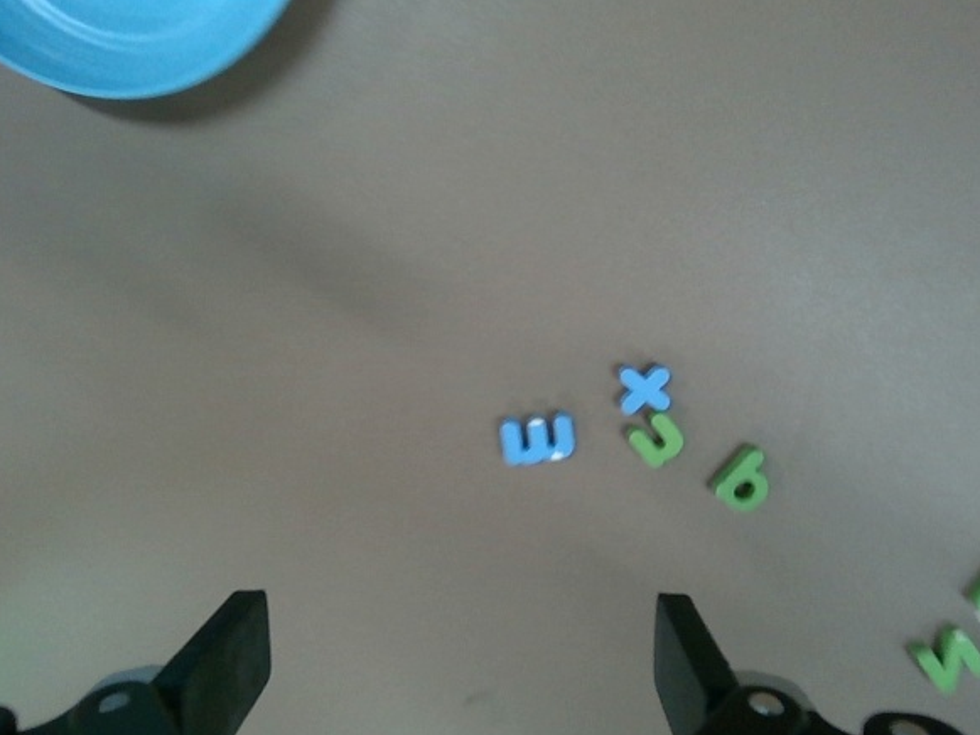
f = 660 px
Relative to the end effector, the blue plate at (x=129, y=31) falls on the left.
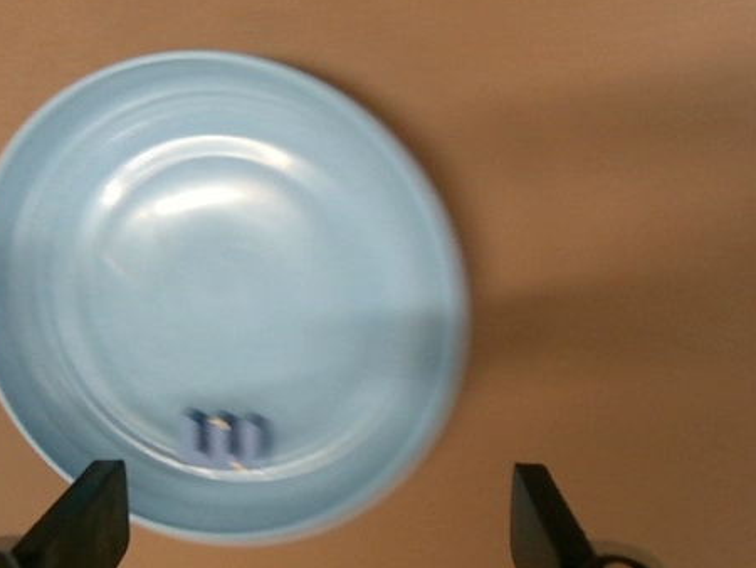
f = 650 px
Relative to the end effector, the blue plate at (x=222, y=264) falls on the left.
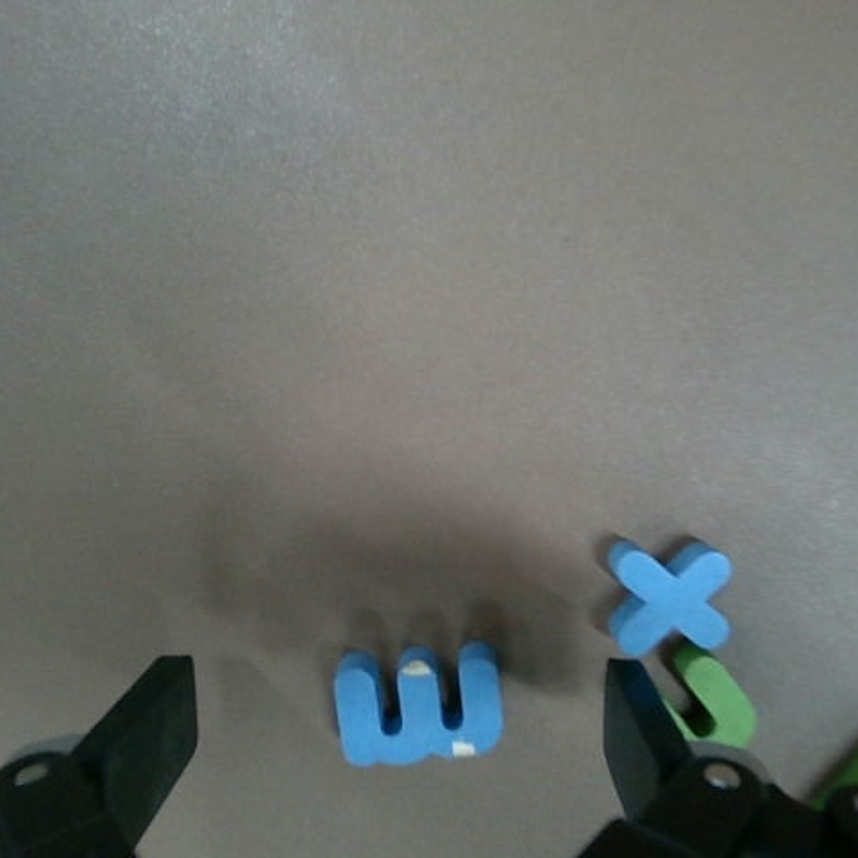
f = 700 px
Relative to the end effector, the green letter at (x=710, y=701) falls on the right.
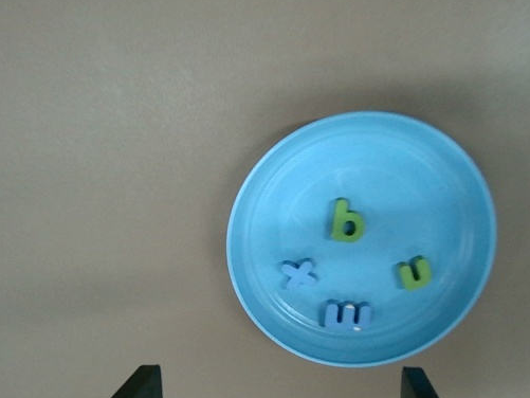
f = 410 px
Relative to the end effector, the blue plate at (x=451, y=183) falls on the right.
